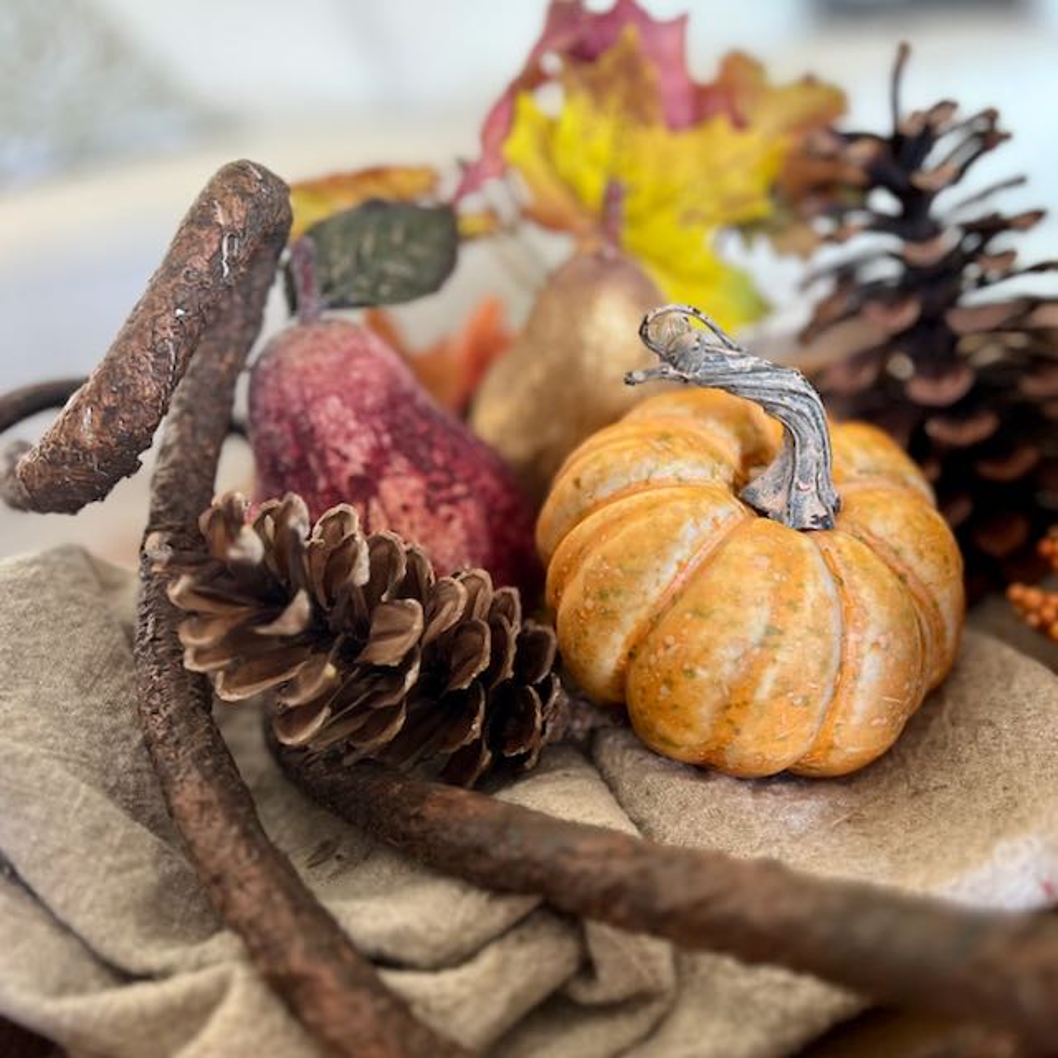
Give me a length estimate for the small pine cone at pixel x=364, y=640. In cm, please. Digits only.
7.6

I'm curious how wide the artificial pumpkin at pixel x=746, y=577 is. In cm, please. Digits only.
8.1

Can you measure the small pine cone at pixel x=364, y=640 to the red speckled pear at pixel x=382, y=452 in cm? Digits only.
6.5

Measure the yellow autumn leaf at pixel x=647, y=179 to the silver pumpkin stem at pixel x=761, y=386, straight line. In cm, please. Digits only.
13.8

